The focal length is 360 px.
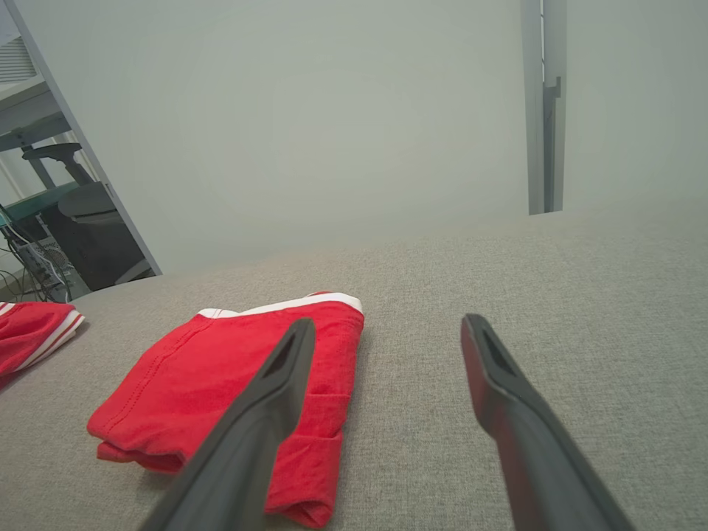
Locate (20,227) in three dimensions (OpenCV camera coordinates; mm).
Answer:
(-1179, -132, 1356)

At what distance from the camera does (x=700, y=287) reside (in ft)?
0.83

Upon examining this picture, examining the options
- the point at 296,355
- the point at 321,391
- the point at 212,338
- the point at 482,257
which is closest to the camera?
the point at 296,355

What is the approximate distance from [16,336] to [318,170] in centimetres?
57.0

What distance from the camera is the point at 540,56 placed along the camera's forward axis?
0.64 m

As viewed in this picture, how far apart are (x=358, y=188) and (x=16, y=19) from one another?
77.5 cm

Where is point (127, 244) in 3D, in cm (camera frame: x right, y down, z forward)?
(-101.7, -9.0, 171.8)

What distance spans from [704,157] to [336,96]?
2.328 feet

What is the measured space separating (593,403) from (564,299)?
105mm

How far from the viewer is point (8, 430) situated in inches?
12.91

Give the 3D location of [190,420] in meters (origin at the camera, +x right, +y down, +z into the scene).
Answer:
(-0.092, 0.088, 0.205)

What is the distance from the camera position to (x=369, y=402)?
23.9 centimetres

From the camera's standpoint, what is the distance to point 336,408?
21.3 cm

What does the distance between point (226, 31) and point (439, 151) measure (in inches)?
18.00

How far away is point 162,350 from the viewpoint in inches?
10.30

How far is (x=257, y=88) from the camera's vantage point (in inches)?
30.02

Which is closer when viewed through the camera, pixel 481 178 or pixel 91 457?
pixel 91 457

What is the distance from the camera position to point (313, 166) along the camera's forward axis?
0.81 m

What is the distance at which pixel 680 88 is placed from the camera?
60.1 cm

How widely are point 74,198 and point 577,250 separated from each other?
5.363 feet

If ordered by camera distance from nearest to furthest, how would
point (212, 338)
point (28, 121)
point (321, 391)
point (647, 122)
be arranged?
point (321, 391) < point (212, 338) < point (647, 122) < point (28, 121)

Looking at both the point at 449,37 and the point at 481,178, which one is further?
the point at 481,178
